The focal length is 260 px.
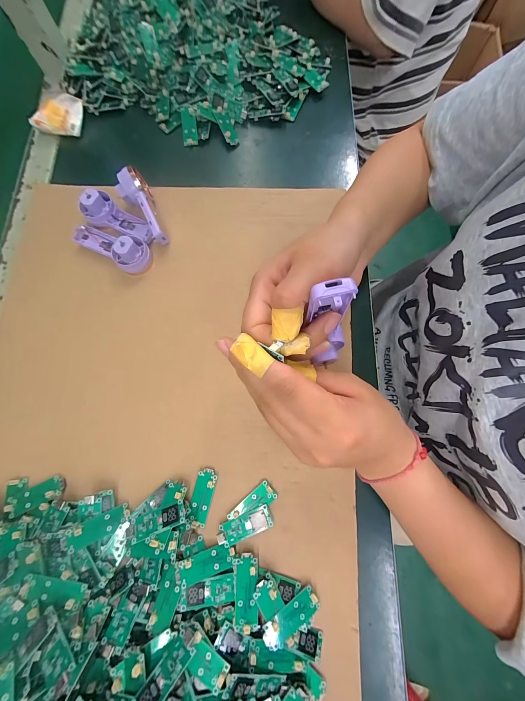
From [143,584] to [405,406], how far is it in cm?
30.4

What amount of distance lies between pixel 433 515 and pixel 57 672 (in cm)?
29.0

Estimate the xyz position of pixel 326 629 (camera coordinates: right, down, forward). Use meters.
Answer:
(0.055, 0.239, 0.222)

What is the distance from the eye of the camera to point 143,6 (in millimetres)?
340

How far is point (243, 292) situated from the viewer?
0.292 m

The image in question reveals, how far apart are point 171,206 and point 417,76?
0.577 meters

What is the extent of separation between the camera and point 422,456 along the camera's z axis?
0.179 metres

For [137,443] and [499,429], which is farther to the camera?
[137,443]

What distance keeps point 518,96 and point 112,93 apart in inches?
18.30

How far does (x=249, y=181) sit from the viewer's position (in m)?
0.336

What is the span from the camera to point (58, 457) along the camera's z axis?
0.855 feet

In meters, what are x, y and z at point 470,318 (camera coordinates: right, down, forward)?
(0.159, -0.024, 0.199)

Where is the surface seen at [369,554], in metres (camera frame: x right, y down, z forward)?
(0.099, 0.188, 0.239)

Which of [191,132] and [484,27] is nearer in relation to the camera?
[191,132]

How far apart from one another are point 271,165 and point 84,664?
52.2 cm

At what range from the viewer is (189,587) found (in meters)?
0.218

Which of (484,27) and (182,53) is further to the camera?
(484,27)

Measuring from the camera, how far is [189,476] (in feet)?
0.828

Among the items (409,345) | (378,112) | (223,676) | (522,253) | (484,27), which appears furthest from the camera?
(484,27)

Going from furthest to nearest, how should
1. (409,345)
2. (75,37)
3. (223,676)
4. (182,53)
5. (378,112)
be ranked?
(378,112) → (75,37) → (182,53) → (409,345) → (223,676)

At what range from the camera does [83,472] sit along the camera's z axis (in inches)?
10.17

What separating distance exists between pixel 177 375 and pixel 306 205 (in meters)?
0.253

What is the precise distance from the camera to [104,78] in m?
0.360
